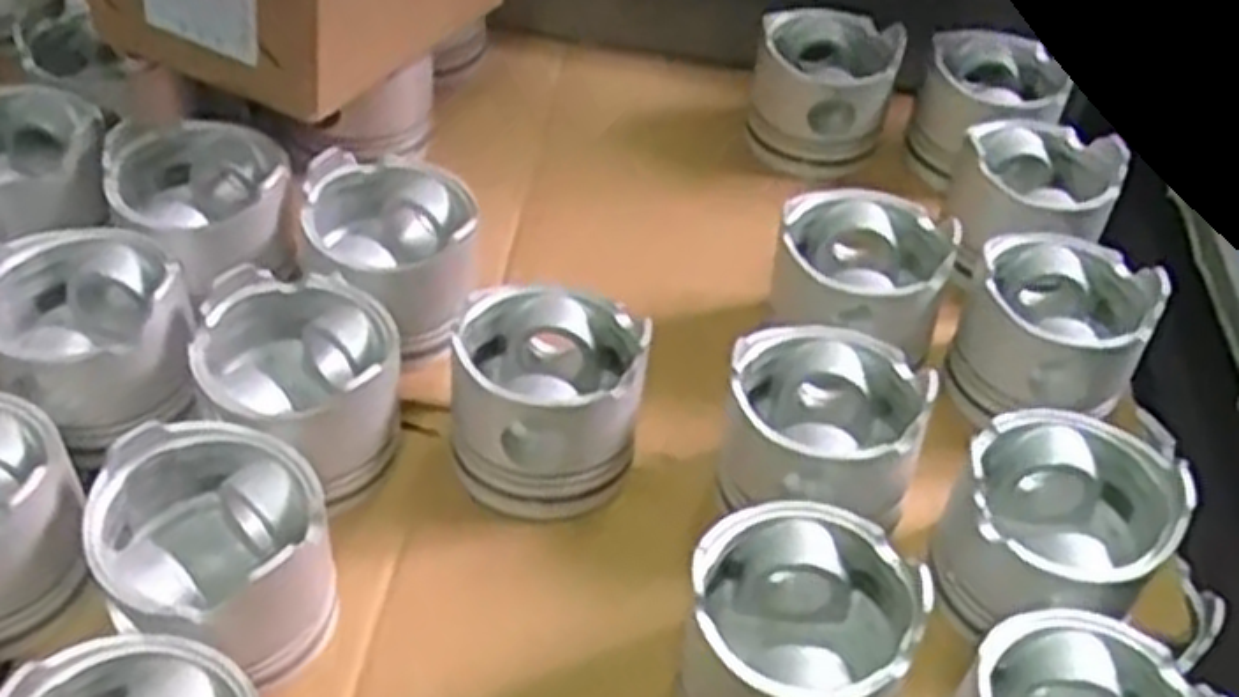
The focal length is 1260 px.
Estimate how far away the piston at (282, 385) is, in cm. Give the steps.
Endpoints: (332, 277), (332, 512)
Real size ≈ 11.3 cm
Size in pixels = 512 − 277 = 235 px
Depth = focal length × real size ÷ size in pixels = 1260 × 11.3 ÷ 235 = 60.6 cm
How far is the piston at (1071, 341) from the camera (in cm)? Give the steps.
Endpoints: (955, 332), (1156, 331)
Real size ≈ 10.6 cm
Size in pixels = √((1156 − 955)² + (332 − 331)²) = 201 px
Depth = focal length × real size ÷ size in pixels = 1260 × 10.6 ÷ 201 = 66.4 cm
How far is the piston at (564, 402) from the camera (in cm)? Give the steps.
Endpoints: (551, 286), (551, 520)
Real size ≈ 11.6 cm
Size in pixels = 520 − 286 = 234 px
Depth = focal length × real size ÷ size in pixels = 1260 × 11.6 ÷ 234 = 62.5 cm
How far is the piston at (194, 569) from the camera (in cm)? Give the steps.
Endpoints: (257, 430), (258, 687)
Real size ≈ 10.9 cm
Size in pixels = √((258 − 257)² + (687 − 430)²) = 257 px
Depth = focal length × real size ÷ size in pixels = 1260 × 10.9 ÷ 257 = 53.4 cm
